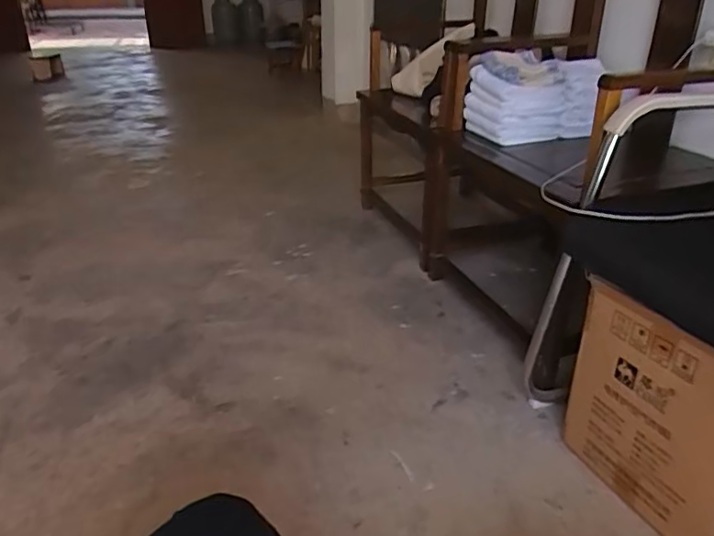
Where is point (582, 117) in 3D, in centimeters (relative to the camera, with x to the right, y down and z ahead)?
(57.6, -38.4, 146.5)

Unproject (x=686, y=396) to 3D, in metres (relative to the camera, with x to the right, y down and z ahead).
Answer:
(0.477, 0.187, 0.831)

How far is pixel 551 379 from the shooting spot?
124.8 cm

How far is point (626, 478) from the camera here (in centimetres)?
97.9

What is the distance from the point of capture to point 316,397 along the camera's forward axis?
4.023 feet

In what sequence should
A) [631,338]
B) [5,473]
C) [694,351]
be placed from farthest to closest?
[5,473] → [631,338] → [694,351]

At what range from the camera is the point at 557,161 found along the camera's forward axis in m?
1.531

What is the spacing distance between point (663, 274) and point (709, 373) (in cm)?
31.8

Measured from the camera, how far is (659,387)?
2.864 ft

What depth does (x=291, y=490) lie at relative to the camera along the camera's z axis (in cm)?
102.2

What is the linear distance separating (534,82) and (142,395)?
1.149 meters

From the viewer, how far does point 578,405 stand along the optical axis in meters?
1.068

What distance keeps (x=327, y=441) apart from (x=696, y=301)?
2.414 ft

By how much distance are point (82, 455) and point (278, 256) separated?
0.951m

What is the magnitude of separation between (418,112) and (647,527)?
142.7 centimetres

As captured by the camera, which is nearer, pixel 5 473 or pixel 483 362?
pixel 5 473

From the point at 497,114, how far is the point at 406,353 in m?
0.627

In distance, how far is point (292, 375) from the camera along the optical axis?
1.277 metres

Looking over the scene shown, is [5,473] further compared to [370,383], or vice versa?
[370,383]

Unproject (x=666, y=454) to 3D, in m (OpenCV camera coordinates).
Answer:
(0.477, 0.288, 0.883)

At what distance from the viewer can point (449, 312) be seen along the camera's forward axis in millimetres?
1565

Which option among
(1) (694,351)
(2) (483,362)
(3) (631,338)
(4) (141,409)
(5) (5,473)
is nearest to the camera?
(1) (694,351)

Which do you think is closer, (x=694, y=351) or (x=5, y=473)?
(x=694, y=351)
